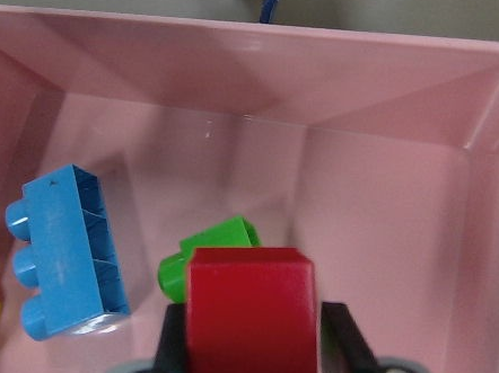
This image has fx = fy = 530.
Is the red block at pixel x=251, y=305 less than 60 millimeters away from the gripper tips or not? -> Yes.
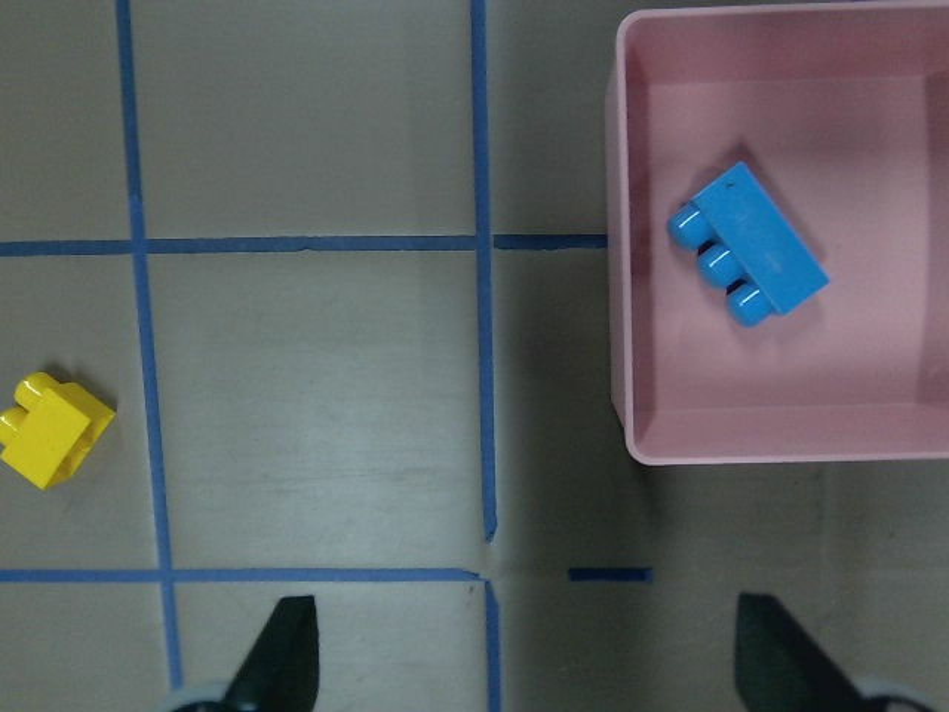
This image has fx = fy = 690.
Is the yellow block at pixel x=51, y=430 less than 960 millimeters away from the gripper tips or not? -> Yes.
